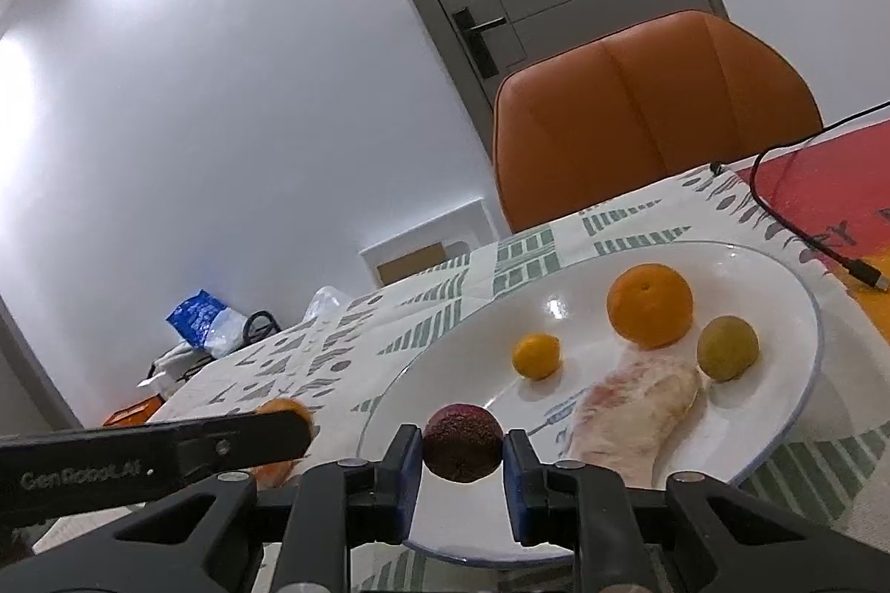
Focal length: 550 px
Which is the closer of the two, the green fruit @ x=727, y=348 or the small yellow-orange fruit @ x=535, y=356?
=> The green fruit.
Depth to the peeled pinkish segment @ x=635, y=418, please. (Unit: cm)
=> 20.4 cm.
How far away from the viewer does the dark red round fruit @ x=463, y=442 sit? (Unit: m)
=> 0.127 m.
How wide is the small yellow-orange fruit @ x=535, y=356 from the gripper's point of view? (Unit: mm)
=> 26 mm.
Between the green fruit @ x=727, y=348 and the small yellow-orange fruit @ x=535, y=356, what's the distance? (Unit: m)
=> 0.104 m.
